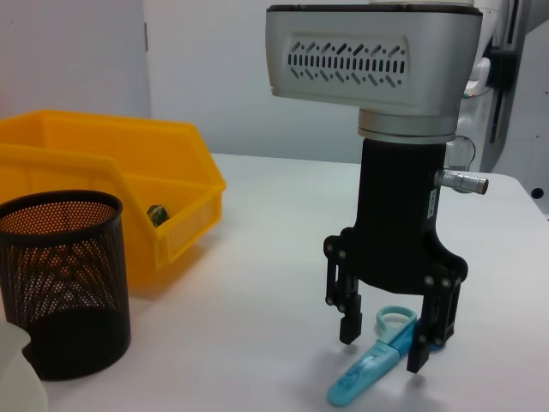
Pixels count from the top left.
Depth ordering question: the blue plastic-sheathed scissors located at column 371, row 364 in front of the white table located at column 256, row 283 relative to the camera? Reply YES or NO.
YES
